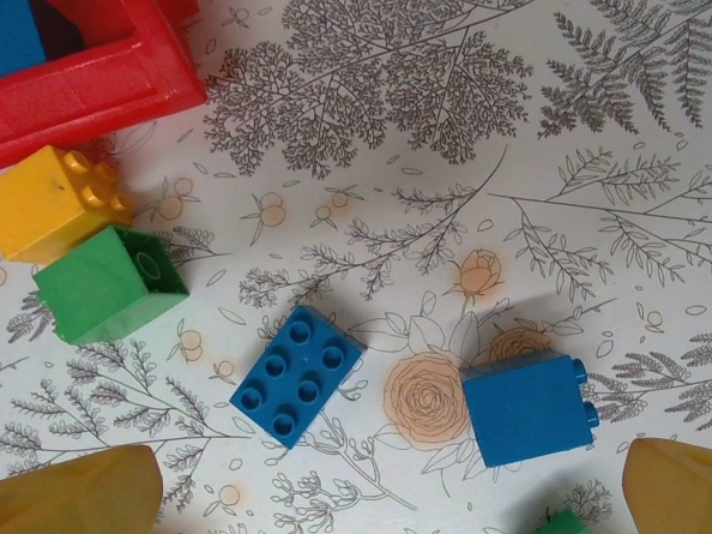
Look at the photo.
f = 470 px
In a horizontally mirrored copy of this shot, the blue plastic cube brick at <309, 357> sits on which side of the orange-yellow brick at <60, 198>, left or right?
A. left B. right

A

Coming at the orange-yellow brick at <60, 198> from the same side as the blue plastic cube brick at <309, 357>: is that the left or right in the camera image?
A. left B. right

B

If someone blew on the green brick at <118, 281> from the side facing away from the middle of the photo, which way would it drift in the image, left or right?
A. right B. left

A

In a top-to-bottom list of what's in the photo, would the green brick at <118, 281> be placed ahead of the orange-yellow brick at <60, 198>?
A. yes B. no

B

